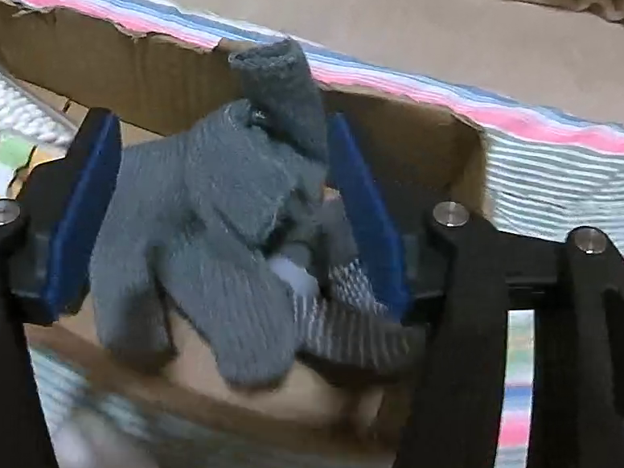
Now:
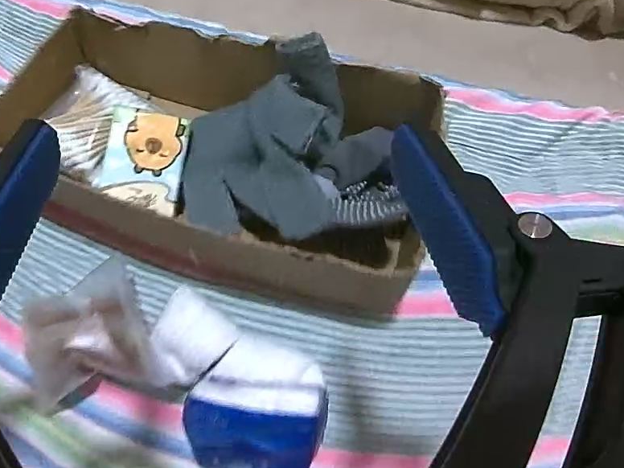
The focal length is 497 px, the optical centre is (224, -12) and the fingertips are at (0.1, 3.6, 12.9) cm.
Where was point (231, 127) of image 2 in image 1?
[160, 175]
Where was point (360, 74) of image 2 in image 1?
[362, 104]
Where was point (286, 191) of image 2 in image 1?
[234, 291]
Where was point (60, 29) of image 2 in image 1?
out of view
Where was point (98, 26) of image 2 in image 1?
out of view
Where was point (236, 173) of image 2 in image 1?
[165, 247]
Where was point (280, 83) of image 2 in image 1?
[231, 117]
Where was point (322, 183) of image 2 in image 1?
[290, 274]
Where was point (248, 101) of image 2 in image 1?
[188, 138]
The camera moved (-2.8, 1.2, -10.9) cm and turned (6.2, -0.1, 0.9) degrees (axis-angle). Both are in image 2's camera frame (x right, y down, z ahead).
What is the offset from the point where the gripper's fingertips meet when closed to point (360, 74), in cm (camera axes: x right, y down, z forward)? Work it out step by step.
In image 1: (362, 104)
Lens distortion: small
Corrected for the turn = (362, 104) rotated by (-6.2, 0.1, -0.9) degrees = (370, 160)
Shift in y = 160 - 74 = 86 px
Pixels from centre = 160 - (-12) = 172 px
Depth = (focal length * move down - pixels from centre * move ahead) / shift = (497 * 1.2 - 172 * (-10.9)) / 86 = (596.4 - (-1874.8)) / 86 = 2471.2 / 86 = 28.7 cm
Right of the camera: about 8.2 cm
Down from the camera: about 5.1 cm
Offset = (right, down, depth) - fingertips = (8.2, 5.1, 28.7) - (0.1, 3.6, 12.9) = (8.1, 1.5, 15.8) cm
Is that point where the fingertips would close? no
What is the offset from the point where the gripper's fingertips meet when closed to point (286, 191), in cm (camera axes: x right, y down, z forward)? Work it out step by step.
In image 1: (234, 291)
Lens distortion: too large to triangulate
Depth: about 24.4 cm
Right of the camera: about 3.3 cm
Down from the camera: about 10.7 cm
Offset = (right, down, depth) - fingertips = (3.3, 10.7, 24.4) - (0.1, 3.6, 12.9) = (3.2, 7.1, 11.5) cm
Is that point where the fingertips would close? no
